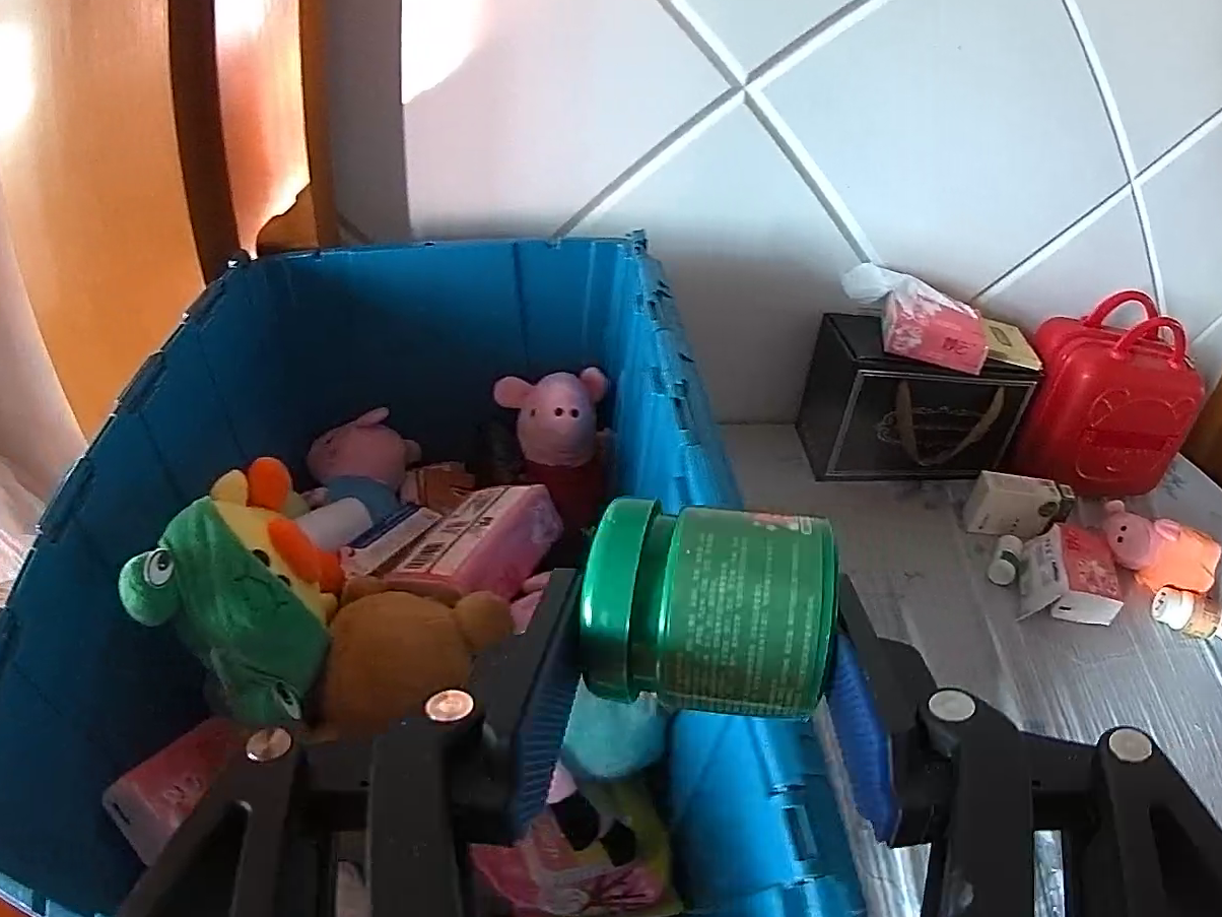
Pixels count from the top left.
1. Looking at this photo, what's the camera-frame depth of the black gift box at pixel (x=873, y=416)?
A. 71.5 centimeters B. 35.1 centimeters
A
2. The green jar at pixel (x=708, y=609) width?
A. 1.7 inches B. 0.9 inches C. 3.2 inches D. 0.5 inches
A
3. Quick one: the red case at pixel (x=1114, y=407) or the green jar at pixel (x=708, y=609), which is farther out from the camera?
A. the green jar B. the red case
B
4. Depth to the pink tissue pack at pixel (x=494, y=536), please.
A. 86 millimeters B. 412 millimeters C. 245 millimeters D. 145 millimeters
B
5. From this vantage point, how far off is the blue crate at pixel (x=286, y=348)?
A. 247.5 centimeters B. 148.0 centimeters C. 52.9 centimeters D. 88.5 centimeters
C
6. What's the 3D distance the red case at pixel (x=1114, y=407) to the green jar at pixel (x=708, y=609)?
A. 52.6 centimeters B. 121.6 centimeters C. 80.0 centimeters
C
